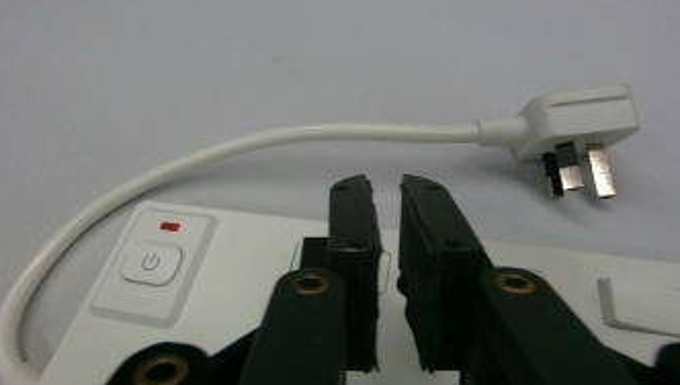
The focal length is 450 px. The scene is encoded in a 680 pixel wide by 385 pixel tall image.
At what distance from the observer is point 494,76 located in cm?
21.6

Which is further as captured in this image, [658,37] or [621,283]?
[658,37]

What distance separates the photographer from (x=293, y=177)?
19.1 cm

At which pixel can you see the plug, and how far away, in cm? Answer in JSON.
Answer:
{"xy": [578, 123], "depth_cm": 15.1}

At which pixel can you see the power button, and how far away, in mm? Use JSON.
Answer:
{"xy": [150, 265], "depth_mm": 140}

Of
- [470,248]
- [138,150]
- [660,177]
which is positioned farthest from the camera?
[138,150]

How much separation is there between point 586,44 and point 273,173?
0.568 ft

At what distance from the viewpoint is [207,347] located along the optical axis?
0.125 meters

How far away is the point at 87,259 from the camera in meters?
0.176

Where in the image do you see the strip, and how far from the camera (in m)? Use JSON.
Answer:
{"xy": [240, 246], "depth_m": 0.144}

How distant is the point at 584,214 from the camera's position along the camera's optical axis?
6.56 inches

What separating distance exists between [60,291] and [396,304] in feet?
0.439

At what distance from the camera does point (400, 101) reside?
8.35 inches

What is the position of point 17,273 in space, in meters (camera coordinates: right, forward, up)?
(-0.126, 0.175, -0.032)

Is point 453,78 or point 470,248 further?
point 453,78

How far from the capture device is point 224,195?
18.9cm

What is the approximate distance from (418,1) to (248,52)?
105 mm

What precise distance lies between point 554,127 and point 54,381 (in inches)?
6.79

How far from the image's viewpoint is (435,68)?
22.4 cm

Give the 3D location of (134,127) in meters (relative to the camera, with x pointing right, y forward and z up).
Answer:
(-0.101, 0.219, 0.032)
